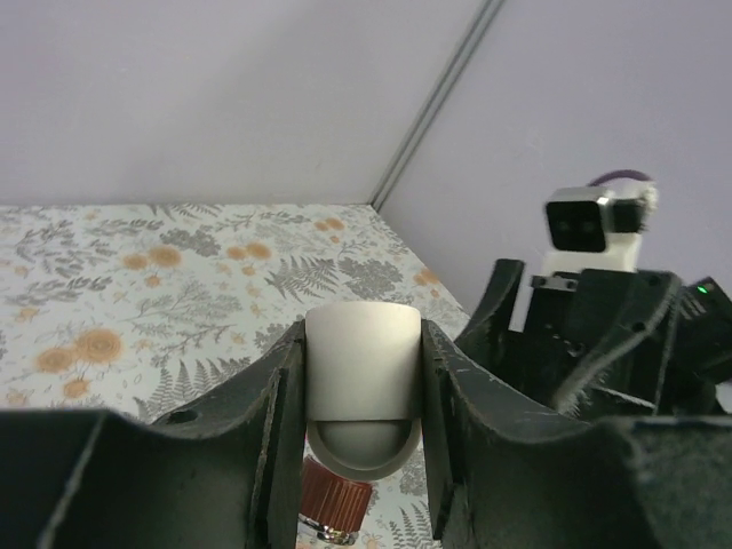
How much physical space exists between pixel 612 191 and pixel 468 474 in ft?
0.913

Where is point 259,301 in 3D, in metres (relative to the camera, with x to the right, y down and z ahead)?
(-0.161, 0.036, 0.635)

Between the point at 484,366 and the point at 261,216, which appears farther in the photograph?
the point at 261,216

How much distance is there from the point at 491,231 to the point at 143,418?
687 millimetres

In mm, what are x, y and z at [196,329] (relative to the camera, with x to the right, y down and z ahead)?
(-217, 67, 549)

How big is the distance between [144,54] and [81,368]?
370 mm

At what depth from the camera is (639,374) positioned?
0.806 feet

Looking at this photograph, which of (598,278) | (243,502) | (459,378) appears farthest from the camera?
(598,278)

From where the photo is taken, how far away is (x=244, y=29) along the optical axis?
1.914ft

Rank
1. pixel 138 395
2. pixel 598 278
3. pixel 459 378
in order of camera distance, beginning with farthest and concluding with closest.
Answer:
pixel 138 395, pixel 598 278, pixel 459 378

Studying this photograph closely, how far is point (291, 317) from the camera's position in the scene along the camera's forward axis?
644 millimetres

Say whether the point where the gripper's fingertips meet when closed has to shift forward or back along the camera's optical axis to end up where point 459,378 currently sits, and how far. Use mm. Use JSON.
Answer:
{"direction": "back", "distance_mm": 53}

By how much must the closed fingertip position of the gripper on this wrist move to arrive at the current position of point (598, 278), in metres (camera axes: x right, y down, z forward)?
(0.142, -0.018, 0.127)

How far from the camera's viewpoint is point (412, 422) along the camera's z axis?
12.5cm

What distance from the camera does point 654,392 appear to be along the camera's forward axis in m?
0.240

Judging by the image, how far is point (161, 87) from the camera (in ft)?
1.876

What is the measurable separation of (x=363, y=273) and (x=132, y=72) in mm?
457

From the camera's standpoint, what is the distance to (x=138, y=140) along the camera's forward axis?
603 millimetres

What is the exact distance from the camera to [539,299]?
31.1 cm

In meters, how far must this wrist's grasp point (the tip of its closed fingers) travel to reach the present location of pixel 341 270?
0.639

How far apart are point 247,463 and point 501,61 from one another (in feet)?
3.024

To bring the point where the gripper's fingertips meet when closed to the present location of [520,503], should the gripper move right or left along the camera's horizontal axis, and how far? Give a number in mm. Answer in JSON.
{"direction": "right", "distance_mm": 20}

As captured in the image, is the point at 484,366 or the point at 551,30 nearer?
the point at 484,366

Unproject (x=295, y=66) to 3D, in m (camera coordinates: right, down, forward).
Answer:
(-0.117, -0.316, 0.674)

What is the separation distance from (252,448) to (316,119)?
771 mm

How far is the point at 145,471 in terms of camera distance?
0.138ft

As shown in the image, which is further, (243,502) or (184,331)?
(184,331)
